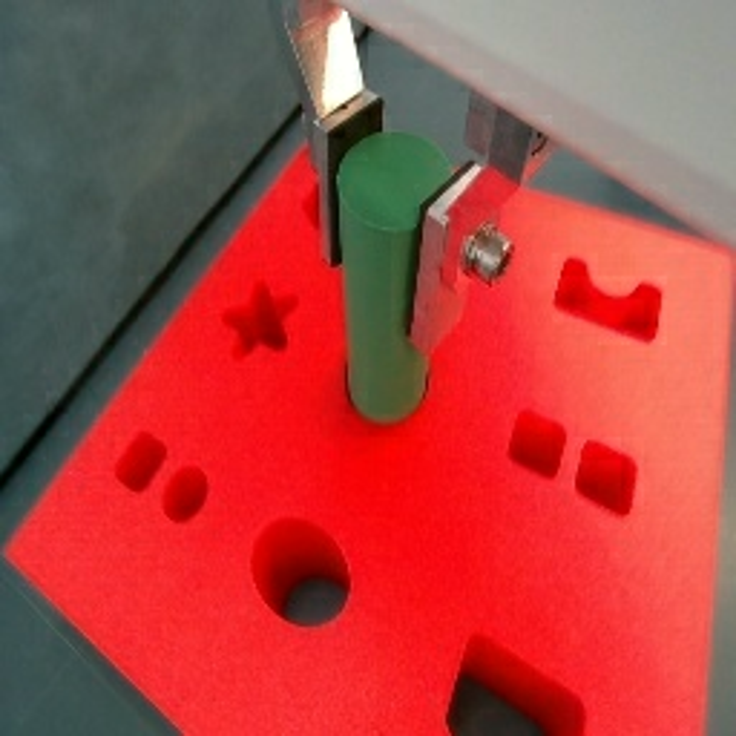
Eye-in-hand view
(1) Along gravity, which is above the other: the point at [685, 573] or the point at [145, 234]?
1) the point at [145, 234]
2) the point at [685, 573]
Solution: 2
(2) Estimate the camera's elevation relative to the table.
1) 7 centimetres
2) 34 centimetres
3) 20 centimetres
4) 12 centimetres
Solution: 3
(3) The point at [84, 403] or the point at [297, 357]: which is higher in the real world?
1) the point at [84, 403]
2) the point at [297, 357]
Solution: 2
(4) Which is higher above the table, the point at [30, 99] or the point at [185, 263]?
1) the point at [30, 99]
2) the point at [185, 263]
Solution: 1
